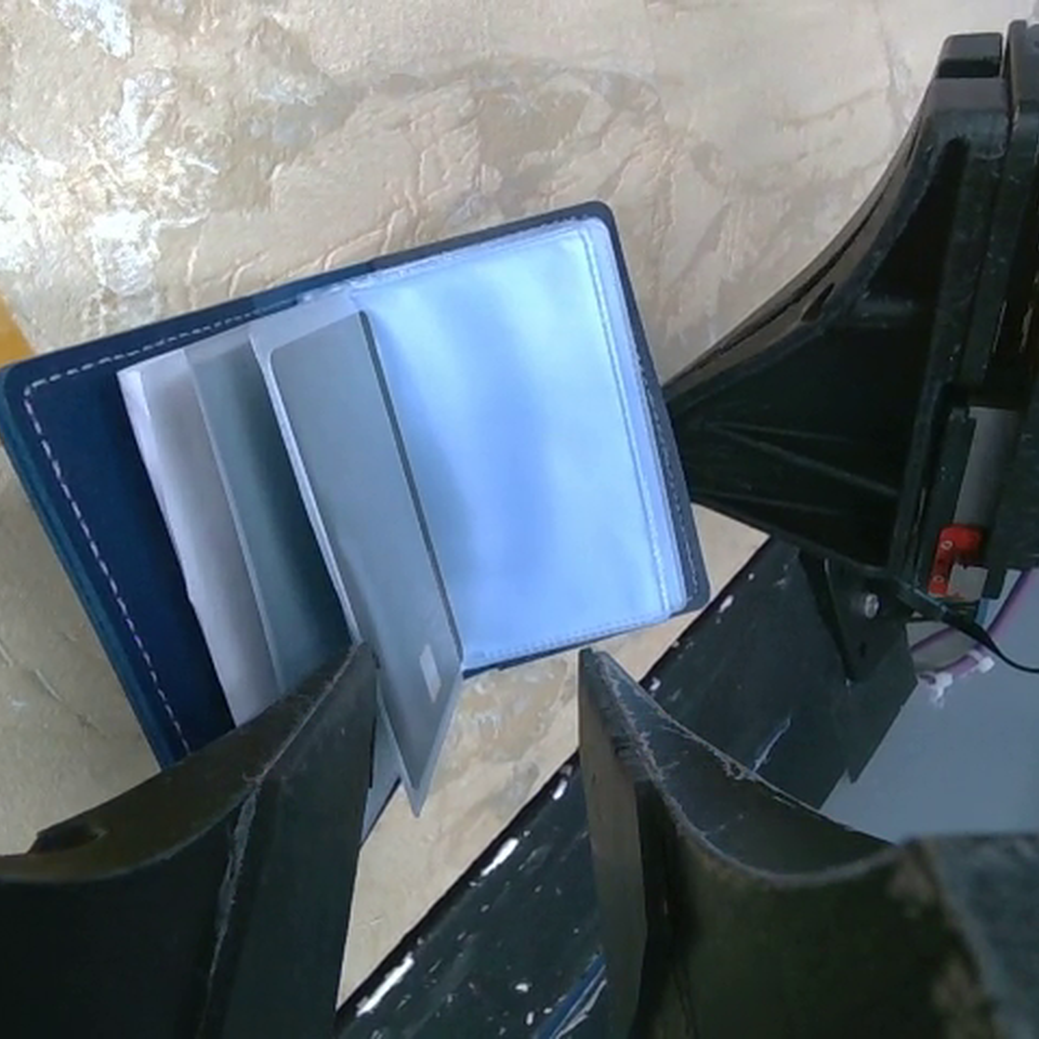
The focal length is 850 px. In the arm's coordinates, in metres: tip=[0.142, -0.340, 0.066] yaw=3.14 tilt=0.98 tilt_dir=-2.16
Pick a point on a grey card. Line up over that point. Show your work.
Grey card: pixel (366, 520)
Going straight down, the gripper lands at: (403, 644)
Gap right in the picture ≈ -0.007 m
Gap up in the picture ≈ 0.024 m
Picture right, in the arm's axes = (cos(yaw), sin(yaw)) = (cos(3.14), sin(3.14)) = (-1.000, 0.002)
Picture up, in the arm's axes = (-sin(yaw), cos(yaw)) = (-0.002, -1.000)
Move = gap right × picture right + gap up × picture up = -0.007 × (-1.000, 0.002) + 0.024 × (-0.002, -1.000) = (0.007, -0.024) m
New position = tip + move = (0.142, -0.340) + (0.007, -0.024) = (0.149, -0.364) m
Length of the move = √(0.007² + (-0.024)²) = 0.025 m
Lined up before moving (within 0.02 m)? 0.025 ≥ 0.02, so no
